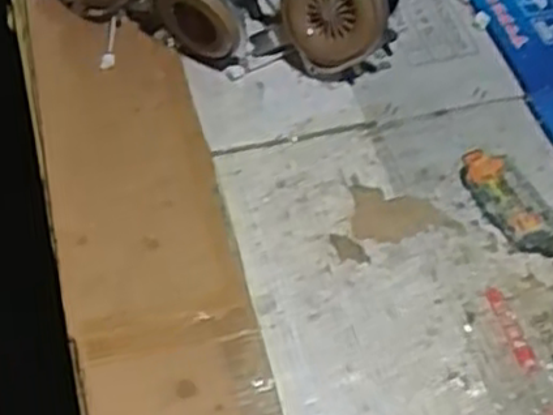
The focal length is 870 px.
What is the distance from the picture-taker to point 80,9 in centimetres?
92.4

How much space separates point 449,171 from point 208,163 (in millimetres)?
223

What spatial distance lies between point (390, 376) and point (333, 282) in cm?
9.3

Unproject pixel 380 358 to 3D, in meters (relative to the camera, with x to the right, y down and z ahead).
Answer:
(0.080, 0.118, 0.710)

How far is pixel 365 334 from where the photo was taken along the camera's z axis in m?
0.723

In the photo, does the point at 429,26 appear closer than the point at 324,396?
No

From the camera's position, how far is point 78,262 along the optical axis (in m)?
0.754

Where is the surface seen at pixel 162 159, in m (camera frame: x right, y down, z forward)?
(-0.109, -0.045, 0.824)

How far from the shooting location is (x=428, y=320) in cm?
73.3

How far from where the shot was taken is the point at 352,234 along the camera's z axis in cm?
77.8

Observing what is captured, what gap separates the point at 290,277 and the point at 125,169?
0.197 metres

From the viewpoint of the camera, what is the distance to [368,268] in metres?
0.760

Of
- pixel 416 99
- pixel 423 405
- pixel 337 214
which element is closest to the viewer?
pixel 423 405

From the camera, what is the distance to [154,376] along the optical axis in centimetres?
69.3

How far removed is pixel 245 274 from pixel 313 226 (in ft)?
0.260

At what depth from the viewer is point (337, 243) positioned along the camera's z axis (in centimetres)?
77.5

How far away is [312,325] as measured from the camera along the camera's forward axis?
2.383ft

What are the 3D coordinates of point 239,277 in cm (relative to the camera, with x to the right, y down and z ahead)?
(-3.2, 5.9, 75.0)

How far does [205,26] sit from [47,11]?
0.709 feet

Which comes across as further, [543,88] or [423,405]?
[543,88]

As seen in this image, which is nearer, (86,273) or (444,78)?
(86,273)

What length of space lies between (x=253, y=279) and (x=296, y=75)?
243mm

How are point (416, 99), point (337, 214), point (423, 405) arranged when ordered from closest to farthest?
point (423, 405) < point (337, 214) < point (416, 99)
